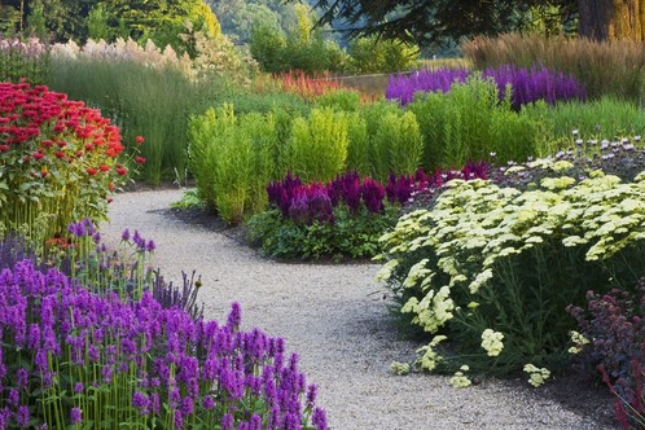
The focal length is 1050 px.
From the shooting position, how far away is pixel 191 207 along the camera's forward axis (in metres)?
11.1

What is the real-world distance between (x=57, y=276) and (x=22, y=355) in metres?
0.40

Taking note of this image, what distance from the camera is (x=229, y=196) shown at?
32.1 feet

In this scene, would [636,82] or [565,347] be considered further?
[636,82]

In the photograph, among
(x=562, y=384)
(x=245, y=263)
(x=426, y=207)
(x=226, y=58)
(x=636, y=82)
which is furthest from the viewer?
(x=226, y=58)

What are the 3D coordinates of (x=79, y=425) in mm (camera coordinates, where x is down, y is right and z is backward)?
(594, -686, -2960)

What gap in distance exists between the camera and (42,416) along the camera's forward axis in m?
3.26

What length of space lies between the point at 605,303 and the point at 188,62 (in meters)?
13.6

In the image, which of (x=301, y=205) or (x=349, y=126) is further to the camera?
(x=349, y=126)

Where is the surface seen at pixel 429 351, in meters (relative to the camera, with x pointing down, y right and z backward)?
(0.65, 0.51, -4.99)

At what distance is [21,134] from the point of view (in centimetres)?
688

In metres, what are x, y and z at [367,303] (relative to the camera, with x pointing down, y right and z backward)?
(0.56, 0.28, -6.62)

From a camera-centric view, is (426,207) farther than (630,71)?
No

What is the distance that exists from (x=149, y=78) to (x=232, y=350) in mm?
11597

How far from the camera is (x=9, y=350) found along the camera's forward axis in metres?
3.30

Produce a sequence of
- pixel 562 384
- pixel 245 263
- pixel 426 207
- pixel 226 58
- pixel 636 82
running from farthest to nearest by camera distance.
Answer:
1. pixel 226 58
2. pixel 636 82
3. pixel 245 263
4. pixel 426 207
5. pixel 562 384

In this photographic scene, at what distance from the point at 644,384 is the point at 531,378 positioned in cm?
72

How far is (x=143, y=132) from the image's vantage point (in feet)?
45.4

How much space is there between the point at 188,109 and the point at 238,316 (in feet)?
36.0

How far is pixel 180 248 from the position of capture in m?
8.84

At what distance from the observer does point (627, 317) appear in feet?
14.9

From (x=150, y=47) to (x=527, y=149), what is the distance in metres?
10.0

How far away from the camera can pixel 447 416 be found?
435cm
